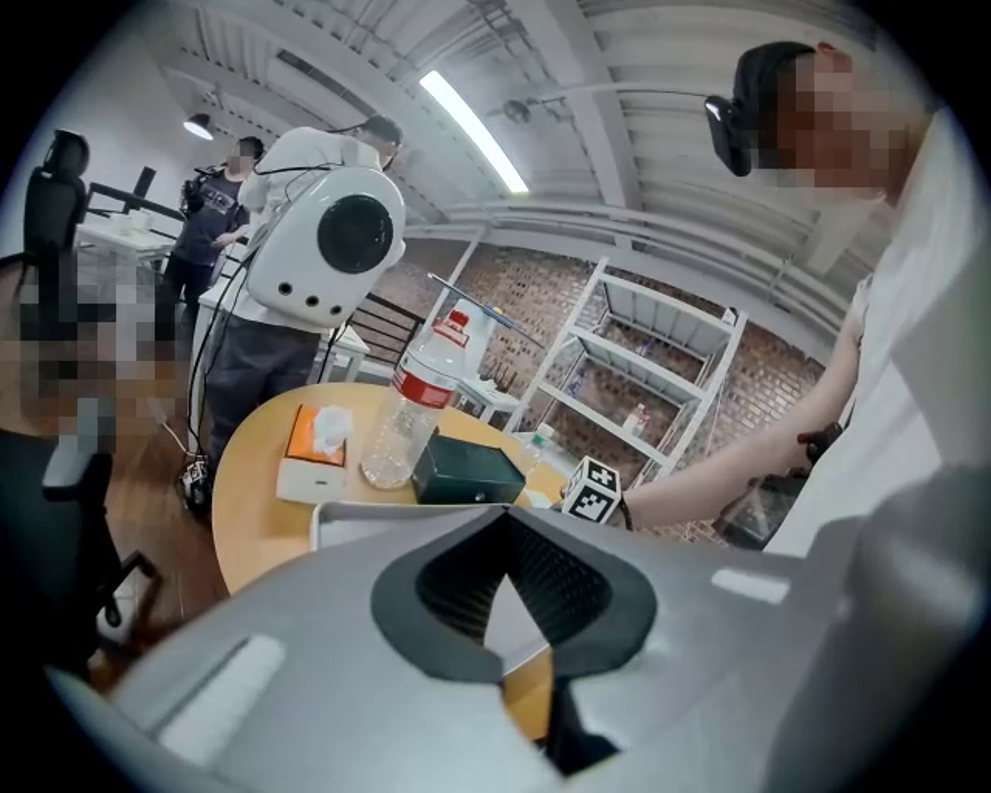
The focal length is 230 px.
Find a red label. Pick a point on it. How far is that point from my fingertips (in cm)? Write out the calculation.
Where the fingertips would meet: pixel (515, 497), depth ≈ 11.0 cm
Red label: pixel (408, 384), depth ≈ 34.9 cm
Ahead = object depth − fingertip depth = 34.9 − 11.0 = 23.9 cm
Right of the fingertips ≈ -15.1 cm
Down from the fingertips ≈ -6.2 cm
Straight-line distance = √(ahead² + right² + down²) = √(23.9² + (-15.1)² + (-6.2)²) = 28.9 cm
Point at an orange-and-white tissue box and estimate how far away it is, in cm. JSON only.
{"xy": [312, 477], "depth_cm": 24.8}
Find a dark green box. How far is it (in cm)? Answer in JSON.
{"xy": [456, 471], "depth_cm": 42.6}
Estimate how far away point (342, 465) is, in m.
0.28
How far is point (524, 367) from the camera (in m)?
2.37
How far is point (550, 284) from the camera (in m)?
2.39
